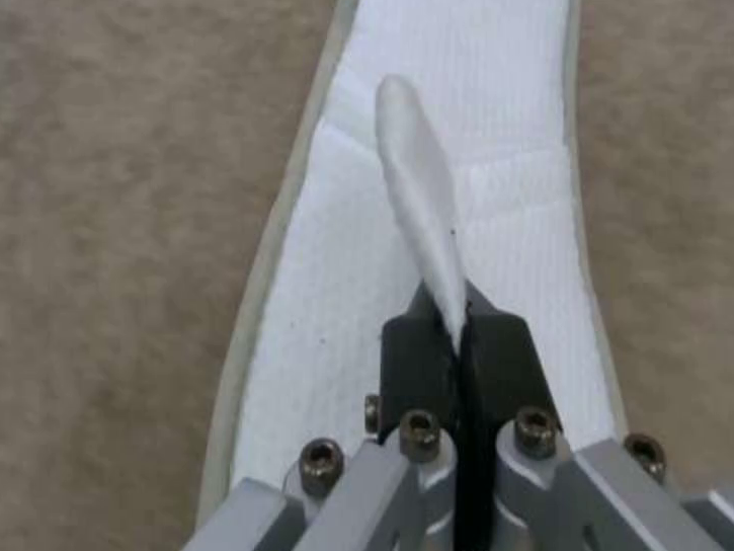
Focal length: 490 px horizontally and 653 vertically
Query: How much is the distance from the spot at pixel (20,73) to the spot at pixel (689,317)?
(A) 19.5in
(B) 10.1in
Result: B
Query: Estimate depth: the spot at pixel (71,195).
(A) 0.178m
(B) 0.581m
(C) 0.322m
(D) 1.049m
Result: A
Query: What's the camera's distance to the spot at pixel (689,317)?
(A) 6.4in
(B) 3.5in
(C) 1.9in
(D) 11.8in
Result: A
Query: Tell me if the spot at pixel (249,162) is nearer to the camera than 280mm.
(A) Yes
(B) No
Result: A
